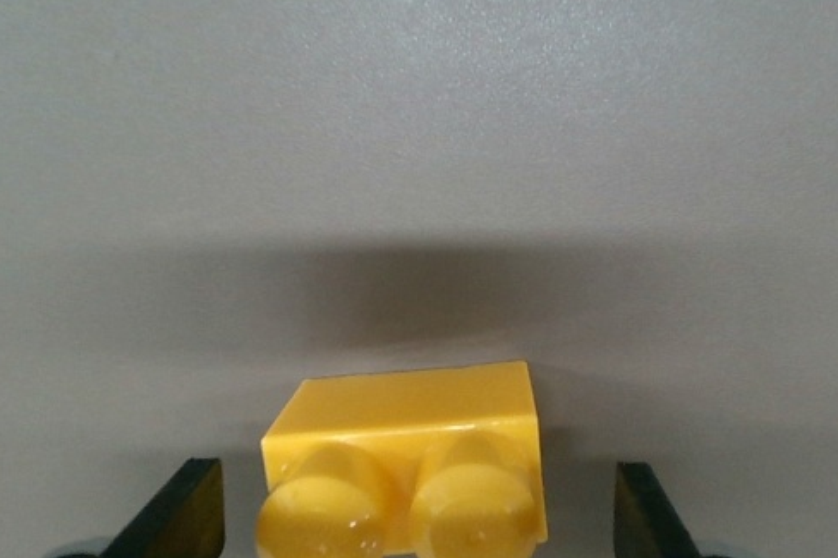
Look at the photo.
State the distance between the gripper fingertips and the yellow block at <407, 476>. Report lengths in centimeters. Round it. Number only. 2
